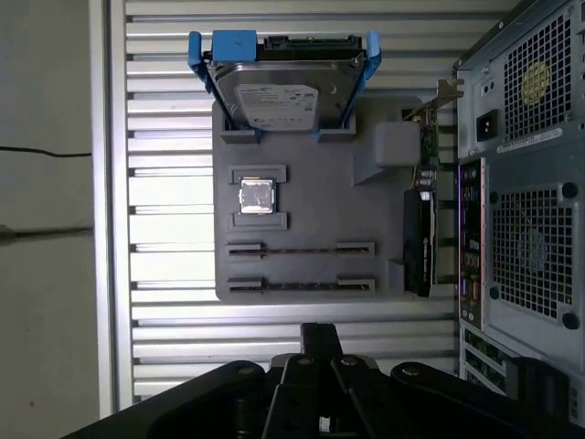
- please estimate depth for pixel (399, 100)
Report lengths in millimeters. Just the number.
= 370
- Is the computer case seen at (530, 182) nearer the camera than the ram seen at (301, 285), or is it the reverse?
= computer case
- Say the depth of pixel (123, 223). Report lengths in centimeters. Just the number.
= 37.3
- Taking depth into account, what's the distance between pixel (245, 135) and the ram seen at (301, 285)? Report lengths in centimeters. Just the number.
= 15.6
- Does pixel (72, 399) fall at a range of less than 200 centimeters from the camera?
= yes
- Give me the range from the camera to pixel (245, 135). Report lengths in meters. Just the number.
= 0.335
